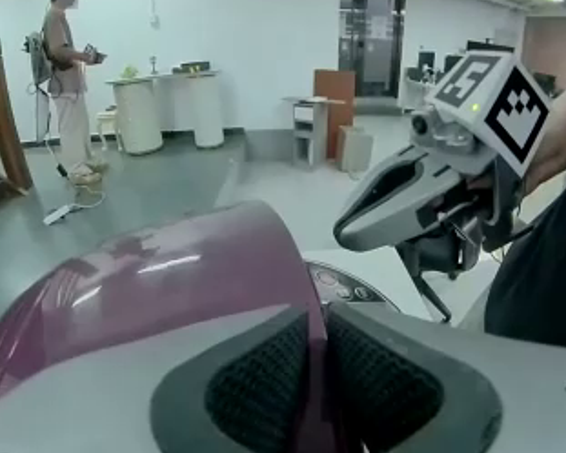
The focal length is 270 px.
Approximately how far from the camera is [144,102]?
2.354 m

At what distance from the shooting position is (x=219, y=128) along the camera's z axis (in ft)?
8.695

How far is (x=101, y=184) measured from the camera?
2030 millimetres

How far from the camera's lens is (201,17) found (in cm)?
223.7

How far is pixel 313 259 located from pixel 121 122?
2.683 m

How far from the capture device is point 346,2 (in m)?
3.816

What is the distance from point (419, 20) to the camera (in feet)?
12.392

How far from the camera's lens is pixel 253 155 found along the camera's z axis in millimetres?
2954

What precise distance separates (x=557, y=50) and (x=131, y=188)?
6.878 meters

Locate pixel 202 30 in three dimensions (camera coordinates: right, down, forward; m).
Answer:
(-0.875, -1.959, 2.316)

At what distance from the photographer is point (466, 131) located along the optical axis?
0.544 feet

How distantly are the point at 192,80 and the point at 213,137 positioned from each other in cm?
59.5

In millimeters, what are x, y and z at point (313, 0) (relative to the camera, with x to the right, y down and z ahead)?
(266, -2241, 2151)

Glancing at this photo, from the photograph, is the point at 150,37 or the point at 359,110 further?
the point at 359,110

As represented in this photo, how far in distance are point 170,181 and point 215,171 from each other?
1.206 feet

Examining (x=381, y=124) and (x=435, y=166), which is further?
(x=381, y=124)

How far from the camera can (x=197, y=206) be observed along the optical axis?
69.48 inches

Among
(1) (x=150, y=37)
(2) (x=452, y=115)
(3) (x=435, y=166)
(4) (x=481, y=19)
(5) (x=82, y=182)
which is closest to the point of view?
(2) (x=452, y=115)

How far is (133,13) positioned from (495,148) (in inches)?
134.36

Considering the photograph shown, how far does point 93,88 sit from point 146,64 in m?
0.745

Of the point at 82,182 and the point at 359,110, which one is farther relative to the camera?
the point at 359,110

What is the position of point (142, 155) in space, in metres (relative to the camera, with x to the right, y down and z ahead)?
(-1.429, -0.670, 2.580)

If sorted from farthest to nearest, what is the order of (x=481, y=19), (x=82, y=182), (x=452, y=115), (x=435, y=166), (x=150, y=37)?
(x=481, y=19)
(x=150, y=37)
(x=82, y=182)
(x=435, y=166)
(x=452, y=115)
